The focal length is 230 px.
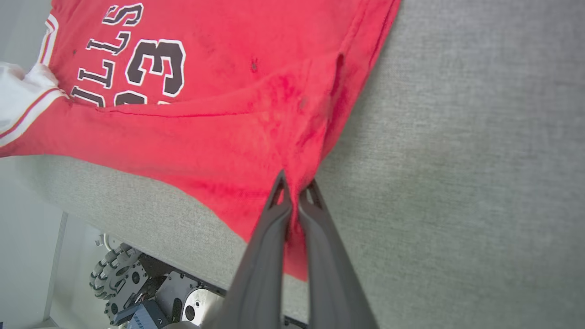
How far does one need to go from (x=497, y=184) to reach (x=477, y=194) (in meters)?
0.010

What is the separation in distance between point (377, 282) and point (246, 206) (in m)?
0.093

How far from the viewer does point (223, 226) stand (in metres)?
0.163

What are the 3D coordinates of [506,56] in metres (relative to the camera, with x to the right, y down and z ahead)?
(0.110, -0.054, 0.109)

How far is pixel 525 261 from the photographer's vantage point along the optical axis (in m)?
0.103

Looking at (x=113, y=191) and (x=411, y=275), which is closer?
(x=411, y=275)

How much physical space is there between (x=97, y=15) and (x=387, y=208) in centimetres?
33.6

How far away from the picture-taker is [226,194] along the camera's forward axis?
16.0cm

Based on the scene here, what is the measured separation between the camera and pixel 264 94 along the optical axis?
147 mm

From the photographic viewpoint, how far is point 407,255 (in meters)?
0.122

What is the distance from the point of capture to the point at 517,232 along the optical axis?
105mm

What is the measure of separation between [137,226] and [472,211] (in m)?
0.248

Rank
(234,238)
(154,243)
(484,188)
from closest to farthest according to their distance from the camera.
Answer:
(484,188) → (234,238) → (154,243)

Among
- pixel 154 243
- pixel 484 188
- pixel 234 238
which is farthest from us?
pixel 154 243

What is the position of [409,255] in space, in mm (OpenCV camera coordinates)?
(65, 51, 121)

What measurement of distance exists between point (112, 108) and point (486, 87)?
0.283 metres

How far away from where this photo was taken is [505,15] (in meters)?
0.110

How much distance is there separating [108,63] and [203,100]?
135mm

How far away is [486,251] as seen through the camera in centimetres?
10.9

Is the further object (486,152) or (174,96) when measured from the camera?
(174,96)

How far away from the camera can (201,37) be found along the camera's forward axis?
0.573 ft

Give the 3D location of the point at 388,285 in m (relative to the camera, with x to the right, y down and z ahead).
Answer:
(0.055, 0.070, 0.125)

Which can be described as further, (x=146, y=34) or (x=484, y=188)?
(x=146, y=34)
